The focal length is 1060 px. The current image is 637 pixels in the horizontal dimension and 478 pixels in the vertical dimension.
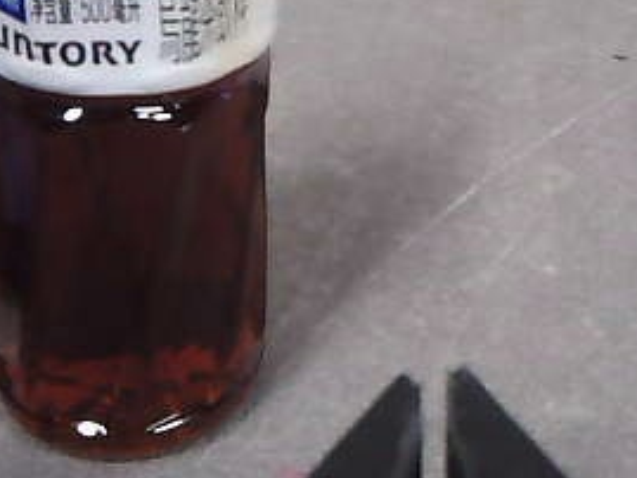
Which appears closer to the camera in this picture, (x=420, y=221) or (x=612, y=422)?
(x=612, y=422)

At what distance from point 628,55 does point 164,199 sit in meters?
0.28

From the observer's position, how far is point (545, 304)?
309 mm

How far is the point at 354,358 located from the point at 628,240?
106 millimetres

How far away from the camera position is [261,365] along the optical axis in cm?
28.3

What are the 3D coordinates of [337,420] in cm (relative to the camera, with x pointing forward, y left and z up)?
(27.1, -0.5, -4.5)

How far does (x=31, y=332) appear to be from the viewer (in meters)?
0.24

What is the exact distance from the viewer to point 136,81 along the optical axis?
0.639 feet

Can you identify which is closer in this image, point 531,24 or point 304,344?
point 304,344

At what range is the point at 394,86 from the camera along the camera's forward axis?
1.300 feet

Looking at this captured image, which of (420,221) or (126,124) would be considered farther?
(420,221)

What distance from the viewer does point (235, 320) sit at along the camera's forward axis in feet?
0.82

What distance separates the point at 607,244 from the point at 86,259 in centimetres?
17.6

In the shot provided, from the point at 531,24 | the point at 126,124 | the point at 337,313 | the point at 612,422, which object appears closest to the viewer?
the point at 126,124

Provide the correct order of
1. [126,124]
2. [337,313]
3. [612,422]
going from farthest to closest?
[337,313]
[612,422]
[126,124]

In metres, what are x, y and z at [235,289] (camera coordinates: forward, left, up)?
(0.245, 0.018, -0.011)

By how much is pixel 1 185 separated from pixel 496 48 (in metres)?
0.26

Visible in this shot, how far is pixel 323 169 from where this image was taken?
0.35 meters

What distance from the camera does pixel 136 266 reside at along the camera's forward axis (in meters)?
0.23

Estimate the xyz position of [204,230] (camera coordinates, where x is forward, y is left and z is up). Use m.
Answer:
(0.226, 0.023, 0.002)

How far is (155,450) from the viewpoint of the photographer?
25.6 cm

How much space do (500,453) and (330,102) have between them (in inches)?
11.49

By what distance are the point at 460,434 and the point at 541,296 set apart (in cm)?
21.3
